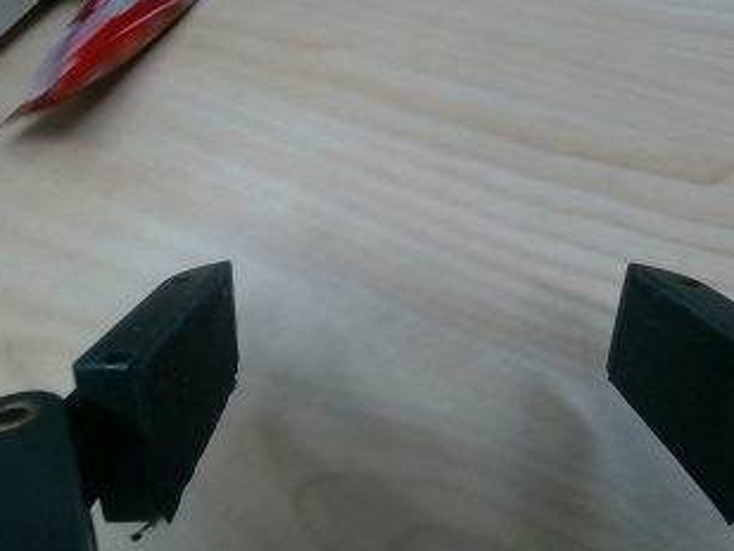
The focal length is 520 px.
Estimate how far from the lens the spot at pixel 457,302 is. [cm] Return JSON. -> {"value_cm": 12.9}
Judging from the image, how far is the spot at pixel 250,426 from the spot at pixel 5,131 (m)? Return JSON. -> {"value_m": 0.124}
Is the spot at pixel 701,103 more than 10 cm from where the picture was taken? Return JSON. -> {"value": true}
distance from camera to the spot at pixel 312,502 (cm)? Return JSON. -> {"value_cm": 10.7}
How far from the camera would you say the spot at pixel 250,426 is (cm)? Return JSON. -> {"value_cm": 11.4}
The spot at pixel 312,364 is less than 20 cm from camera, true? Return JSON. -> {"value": true}
